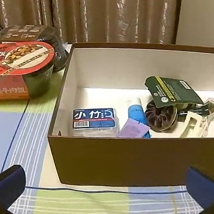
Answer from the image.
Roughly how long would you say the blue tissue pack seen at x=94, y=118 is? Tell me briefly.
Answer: About 7.6cm.
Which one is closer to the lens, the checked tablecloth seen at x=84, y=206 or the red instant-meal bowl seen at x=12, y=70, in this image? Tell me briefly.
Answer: The closer one is the checked tablecloth.
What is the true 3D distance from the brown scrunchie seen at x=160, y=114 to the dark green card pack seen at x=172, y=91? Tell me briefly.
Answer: roughly 5.5cm
